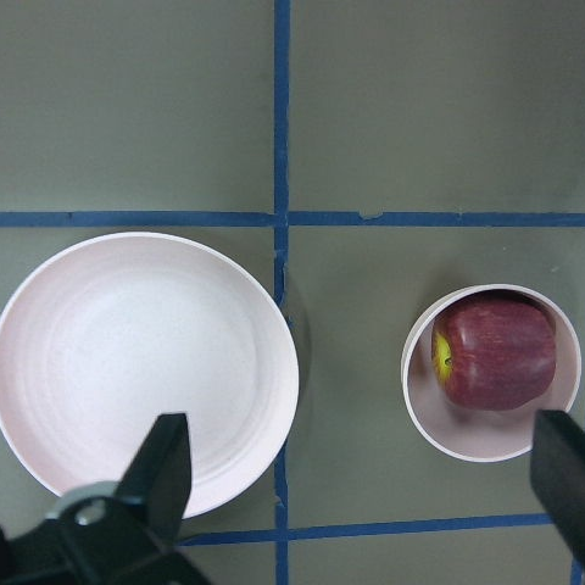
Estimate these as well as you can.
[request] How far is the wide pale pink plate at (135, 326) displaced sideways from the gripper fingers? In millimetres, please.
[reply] 144 mm left
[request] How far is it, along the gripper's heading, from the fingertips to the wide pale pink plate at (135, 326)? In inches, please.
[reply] approximately 9.2 in
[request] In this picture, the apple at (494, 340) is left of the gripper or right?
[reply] right
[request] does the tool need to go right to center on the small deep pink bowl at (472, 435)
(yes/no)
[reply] yes
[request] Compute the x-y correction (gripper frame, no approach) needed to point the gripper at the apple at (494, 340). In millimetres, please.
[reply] 96 mm right, 36 mm down
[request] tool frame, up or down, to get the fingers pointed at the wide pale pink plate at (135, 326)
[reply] down
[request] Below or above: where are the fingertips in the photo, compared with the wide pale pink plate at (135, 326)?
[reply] below
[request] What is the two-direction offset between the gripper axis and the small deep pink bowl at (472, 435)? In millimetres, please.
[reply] 93 mm right, 114 mm down
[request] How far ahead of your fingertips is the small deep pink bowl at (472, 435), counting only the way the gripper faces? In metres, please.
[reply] approximately 0.229 m
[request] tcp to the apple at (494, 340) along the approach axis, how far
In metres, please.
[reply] approximately 0.205 m
